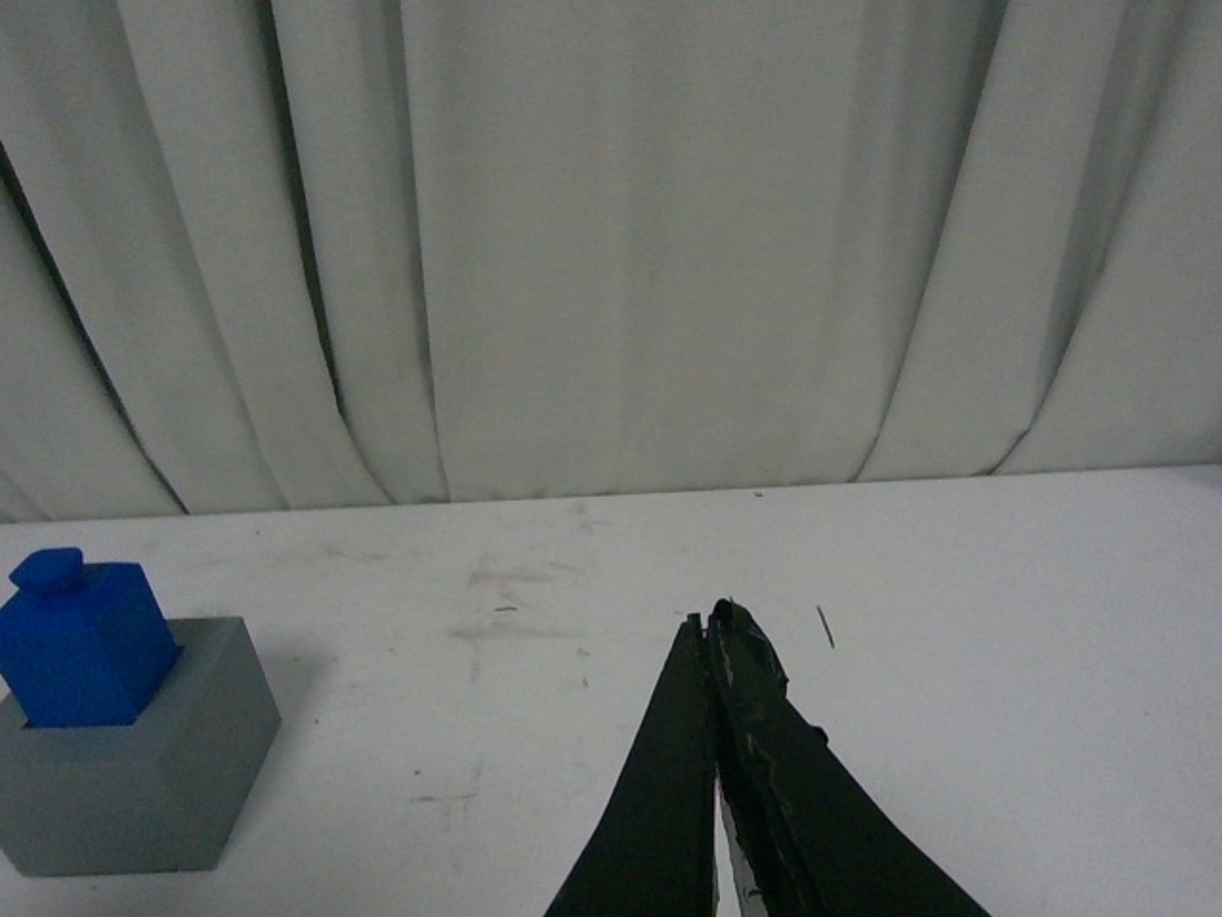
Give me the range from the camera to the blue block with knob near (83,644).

31.1 cm

